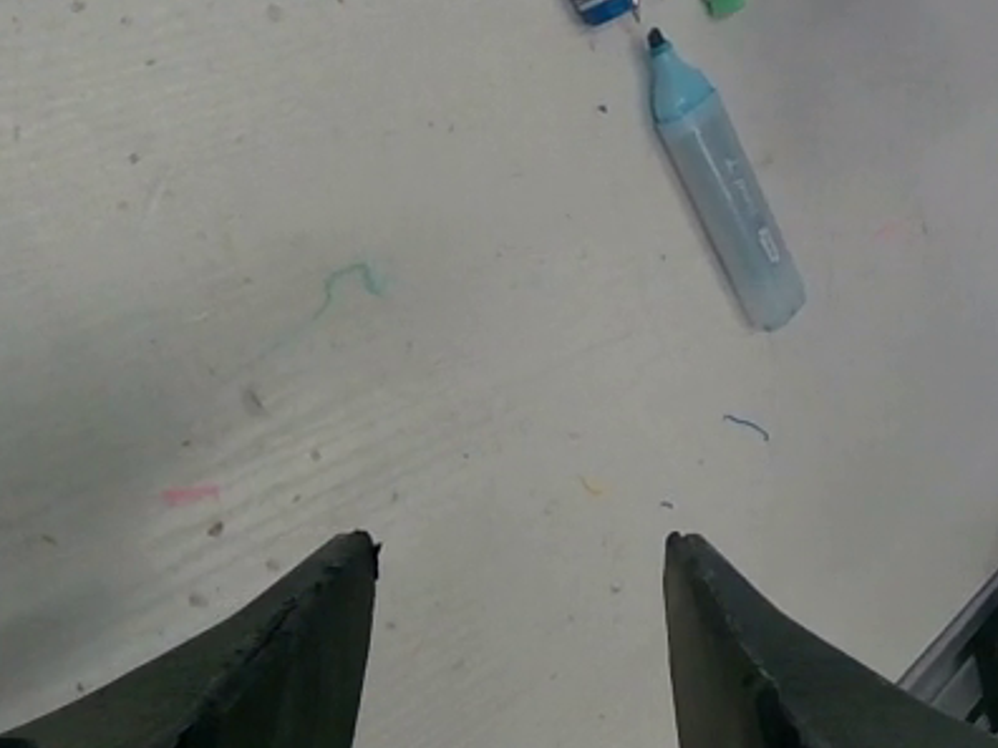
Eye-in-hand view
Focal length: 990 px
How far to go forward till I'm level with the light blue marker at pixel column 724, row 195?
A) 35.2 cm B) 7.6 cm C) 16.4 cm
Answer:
C
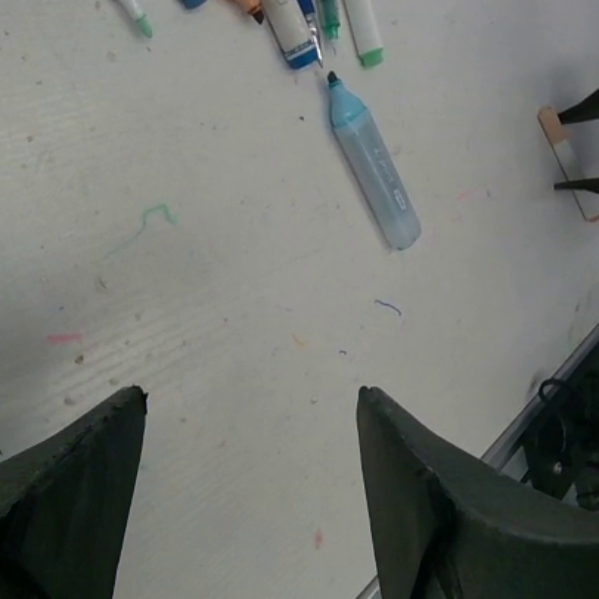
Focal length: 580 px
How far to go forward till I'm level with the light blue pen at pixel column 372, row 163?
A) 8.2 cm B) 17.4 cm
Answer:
B
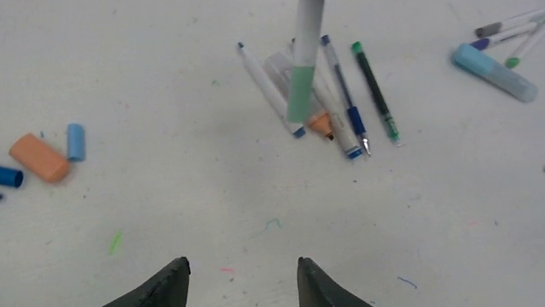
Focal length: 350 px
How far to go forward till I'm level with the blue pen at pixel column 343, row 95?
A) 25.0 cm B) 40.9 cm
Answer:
A
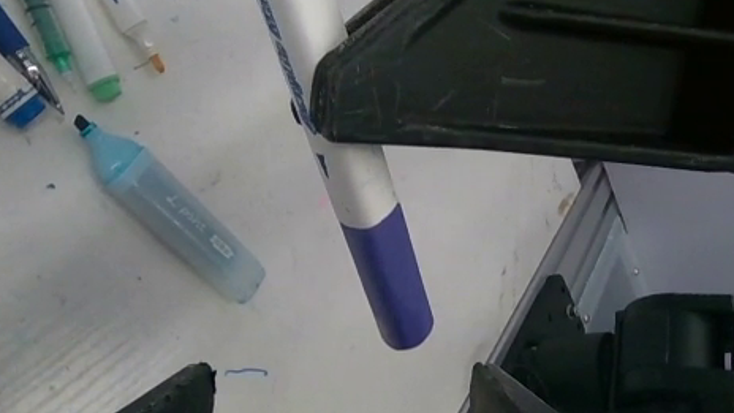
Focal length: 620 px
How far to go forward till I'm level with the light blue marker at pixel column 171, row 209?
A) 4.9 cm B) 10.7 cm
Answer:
B
